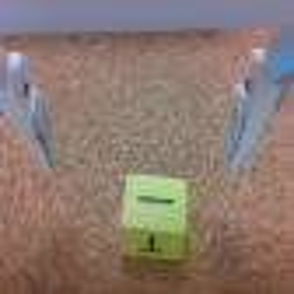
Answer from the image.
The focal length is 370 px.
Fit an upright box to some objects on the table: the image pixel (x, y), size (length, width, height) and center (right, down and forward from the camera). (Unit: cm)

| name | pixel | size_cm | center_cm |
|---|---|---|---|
| yellow cube | [152, 208] | [3.6, 3.4, 3.5] | [0.5, 4.1, 21.1] |

